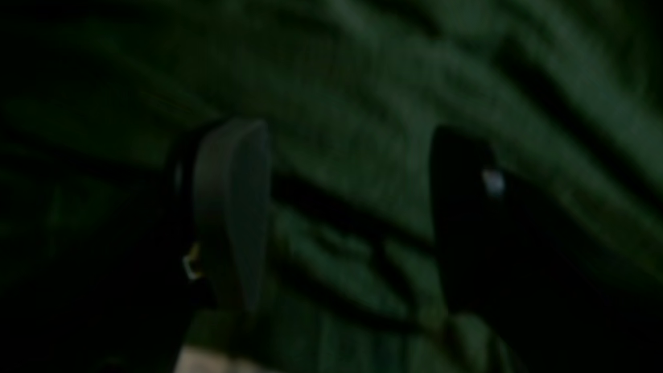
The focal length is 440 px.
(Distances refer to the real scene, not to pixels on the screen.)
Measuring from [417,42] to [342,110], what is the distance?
4.7 cm

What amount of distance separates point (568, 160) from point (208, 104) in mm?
167

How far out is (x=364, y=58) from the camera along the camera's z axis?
0.20 m

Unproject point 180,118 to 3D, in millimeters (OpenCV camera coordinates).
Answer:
(-74, -34, 218)

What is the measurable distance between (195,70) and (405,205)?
12.5 centimetres

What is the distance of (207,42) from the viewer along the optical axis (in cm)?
22.6

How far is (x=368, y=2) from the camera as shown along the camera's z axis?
0.21 meters

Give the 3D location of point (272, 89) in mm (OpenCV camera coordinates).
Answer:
(-28, -46, 210)

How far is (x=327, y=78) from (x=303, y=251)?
0.08 metres

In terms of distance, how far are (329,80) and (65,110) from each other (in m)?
0.14

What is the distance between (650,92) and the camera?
184 mm

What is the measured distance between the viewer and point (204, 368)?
20.0 cm

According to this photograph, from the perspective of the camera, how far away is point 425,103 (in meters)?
0.20

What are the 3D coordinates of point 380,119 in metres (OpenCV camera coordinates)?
(0.022, -0.030, 0.197)

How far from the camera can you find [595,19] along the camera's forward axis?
0.626 ft

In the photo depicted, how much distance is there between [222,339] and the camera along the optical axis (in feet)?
0.65

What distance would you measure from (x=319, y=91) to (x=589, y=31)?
0.12 m

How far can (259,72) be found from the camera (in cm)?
21.5
